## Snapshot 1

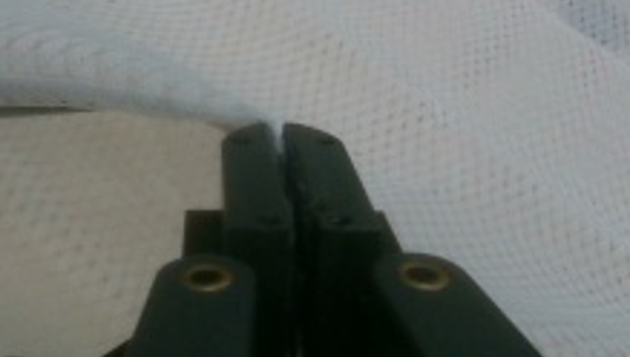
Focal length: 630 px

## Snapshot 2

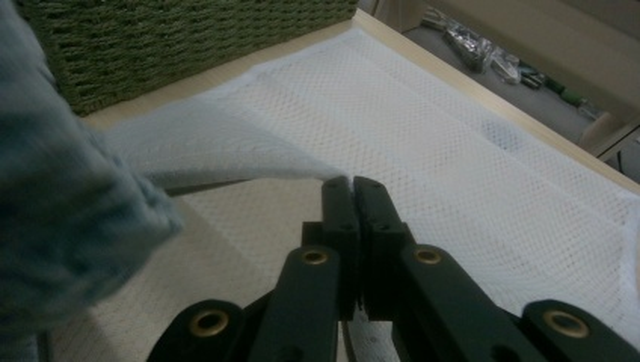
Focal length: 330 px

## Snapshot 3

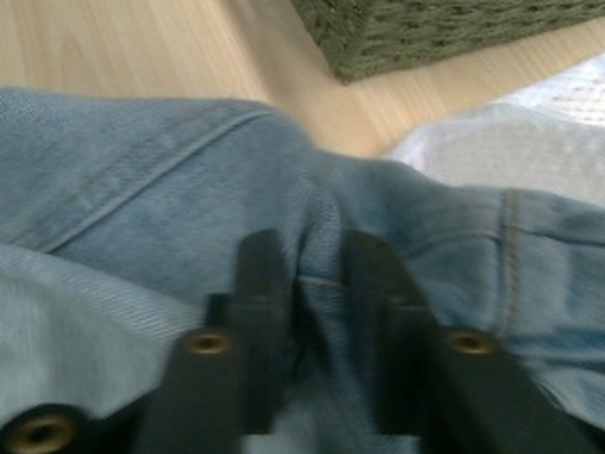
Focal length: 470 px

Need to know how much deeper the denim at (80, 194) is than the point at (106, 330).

2.3 centimeters

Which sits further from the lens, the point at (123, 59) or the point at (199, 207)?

The point at (123, 59)

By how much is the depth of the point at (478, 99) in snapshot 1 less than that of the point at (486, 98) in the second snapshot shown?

11.4 centimeters

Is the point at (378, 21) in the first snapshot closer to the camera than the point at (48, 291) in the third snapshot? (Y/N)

N

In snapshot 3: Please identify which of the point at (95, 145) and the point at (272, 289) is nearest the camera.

The point at (272, 289)

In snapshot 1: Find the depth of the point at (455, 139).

28.6 centimeters

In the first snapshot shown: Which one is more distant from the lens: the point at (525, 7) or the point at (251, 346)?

The point at (525, 7)

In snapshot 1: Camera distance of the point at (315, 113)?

26.5 centimeters

